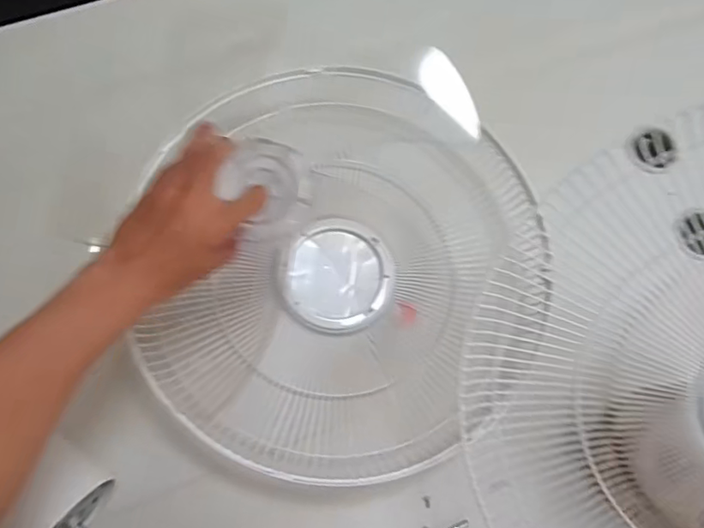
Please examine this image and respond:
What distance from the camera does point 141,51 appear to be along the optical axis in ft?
2.02

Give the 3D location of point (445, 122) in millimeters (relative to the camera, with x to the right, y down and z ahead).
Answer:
(108, -164, 677)

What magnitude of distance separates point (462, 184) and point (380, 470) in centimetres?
33.5

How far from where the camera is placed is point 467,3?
2.484ft

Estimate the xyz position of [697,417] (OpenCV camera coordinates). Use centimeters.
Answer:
(26.3, 11.7, 44.3)

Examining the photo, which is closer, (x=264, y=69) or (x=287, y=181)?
(x=287, y=181)

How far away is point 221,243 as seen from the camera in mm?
463

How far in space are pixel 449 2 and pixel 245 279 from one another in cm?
44.6

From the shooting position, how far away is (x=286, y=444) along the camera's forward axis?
0.59m

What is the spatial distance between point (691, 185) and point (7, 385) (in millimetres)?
707

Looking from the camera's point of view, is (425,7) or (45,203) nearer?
(45,203)

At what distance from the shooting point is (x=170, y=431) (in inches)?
23.67

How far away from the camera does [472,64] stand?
2.465 ft

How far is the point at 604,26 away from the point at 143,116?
0.56 metres

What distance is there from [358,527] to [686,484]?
33.5cm

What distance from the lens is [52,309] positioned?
383 mm

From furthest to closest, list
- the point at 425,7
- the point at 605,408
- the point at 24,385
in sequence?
the point at 425,7 > the point at 605,408 > the point at 24,385

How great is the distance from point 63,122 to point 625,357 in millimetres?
560

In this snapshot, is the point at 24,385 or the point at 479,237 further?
the point at 479,237

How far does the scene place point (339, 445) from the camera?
608mm

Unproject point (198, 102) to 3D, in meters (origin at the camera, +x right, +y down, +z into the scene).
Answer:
(-0.176, -0.184, 0.663)

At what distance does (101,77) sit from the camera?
592mm

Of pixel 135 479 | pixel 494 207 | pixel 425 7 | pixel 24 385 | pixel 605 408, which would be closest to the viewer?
pixel 24 385
